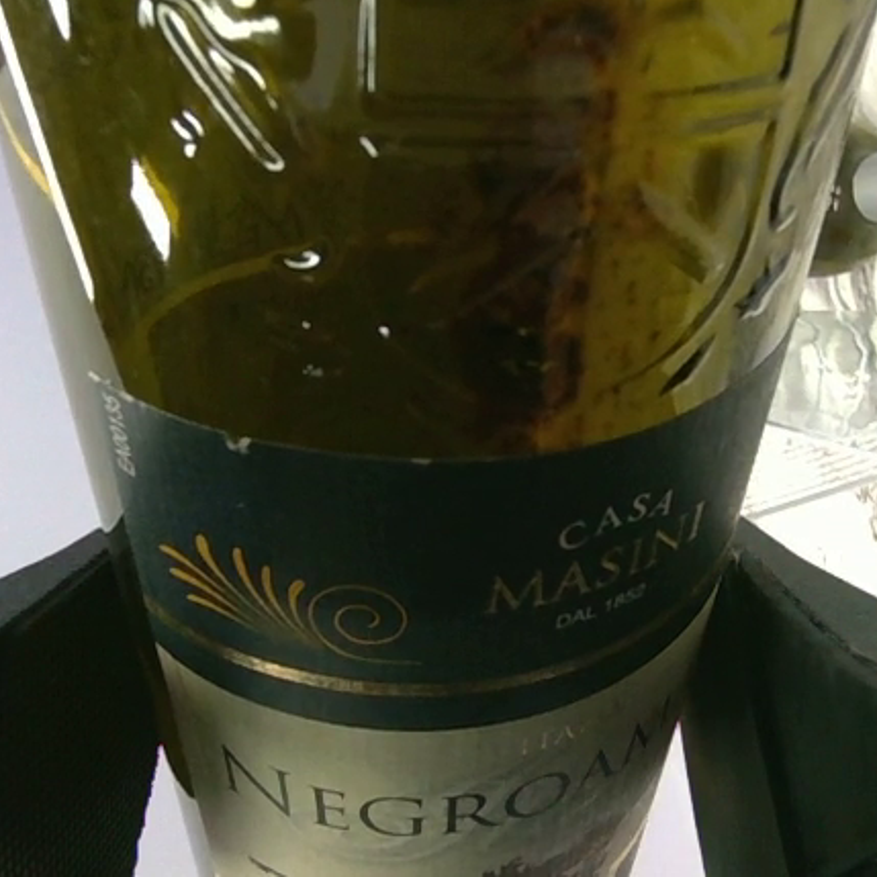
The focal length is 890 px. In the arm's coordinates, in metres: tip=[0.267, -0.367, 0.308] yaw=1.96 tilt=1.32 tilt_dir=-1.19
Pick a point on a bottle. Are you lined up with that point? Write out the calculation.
Bottle: pixel (420, 135)
Spot straight below the gripper: right of the picture
Error right in the picture ≈ 0.034 m, after correcting for the viewing angle (in raw pixels, the point is left of the landing spot)
Error up in the picture ≈ 0.093 m
Picture right, in the arm's axes = (cos(yaw), sin(yaw)) = (cos(1.96), sin(1.96)) = (-0.379, 0.925)
Picture up, in the arm's axes = (-sin(yaw), cos(yaw)) = (-0.925, -0.379)
Move = error right · picture right + error up · picture up = 0.034 · (-0.379, 0.925) + 0.093 · (-0.925, -0.379) = (-0.099, -0.004) m
Target = tip + move = (0.267, -0.367) + (-0.099, -0.004) = (0.168, -0.371) m
Length of the move = √((-0.099)² + (-0.004)²) = 0.099 m
Lined up (within 0.02 m)? 0.099 ≥ 0.02, so no
